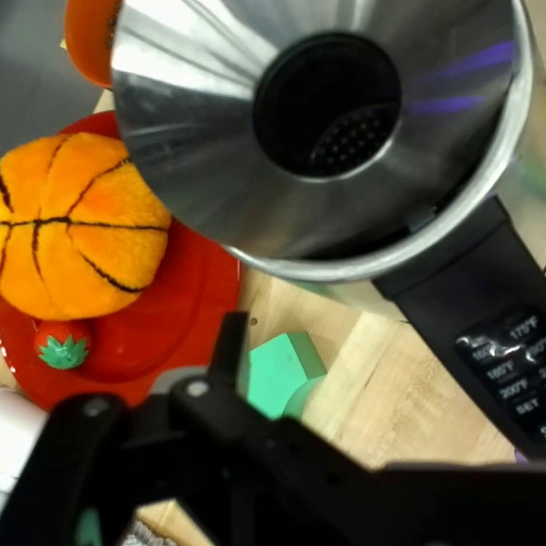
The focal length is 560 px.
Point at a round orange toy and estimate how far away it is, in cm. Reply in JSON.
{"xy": [73, 217], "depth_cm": 36.9}
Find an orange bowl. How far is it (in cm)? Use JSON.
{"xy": [97, 23], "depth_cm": 43.9}
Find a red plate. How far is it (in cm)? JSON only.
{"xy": [154, 338], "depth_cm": 44.4}
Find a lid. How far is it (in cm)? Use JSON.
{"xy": [305, 108], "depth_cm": 14.3}
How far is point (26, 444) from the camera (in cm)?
43.0
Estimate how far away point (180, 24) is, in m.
0.13
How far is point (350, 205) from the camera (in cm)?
15.0
